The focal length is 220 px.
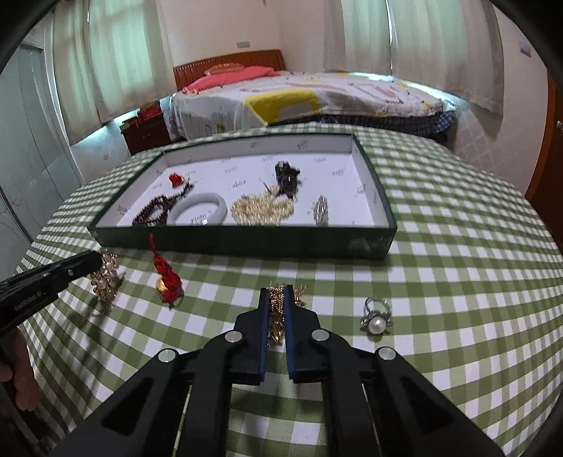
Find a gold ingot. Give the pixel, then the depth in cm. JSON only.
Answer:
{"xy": [169, 277], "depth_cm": 15.9}

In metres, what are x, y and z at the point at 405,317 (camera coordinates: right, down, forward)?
(0.091, 0.053, 0.123)

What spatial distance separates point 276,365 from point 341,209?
0.507 feet

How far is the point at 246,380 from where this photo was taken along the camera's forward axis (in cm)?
6.2

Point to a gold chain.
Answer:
(276, 309)

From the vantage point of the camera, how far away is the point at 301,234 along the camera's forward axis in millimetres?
150

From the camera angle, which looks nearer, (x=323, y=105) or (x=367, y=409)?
(x=367, y=409)

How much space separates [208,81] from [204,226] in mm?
2161

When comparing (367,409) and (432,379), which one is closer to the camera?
(367,409)

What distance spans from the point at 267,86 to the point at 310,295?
2.612 feet

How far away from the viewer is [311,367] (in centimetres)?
6.3

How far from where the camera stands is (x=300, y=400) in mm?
98

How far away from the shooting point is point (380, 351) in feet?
0.202

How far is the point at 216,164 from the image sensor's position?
0.319 metres

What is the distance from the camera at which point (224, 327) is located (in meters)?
0.137

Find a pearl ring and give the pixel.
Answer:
(375, 316)

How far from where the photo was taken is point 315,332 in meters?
0.074

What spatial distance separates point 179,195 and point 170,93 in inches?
91.47

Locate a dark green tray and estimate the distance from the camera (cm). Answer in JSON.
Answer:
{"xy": [246, 242], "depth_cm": 16.5}

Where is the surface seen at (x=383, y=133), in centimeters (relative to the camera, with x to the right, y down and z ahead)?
(25.5, -25.5, 41.7)

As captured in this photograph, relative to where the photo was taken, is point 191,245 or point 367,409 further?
point 191,245
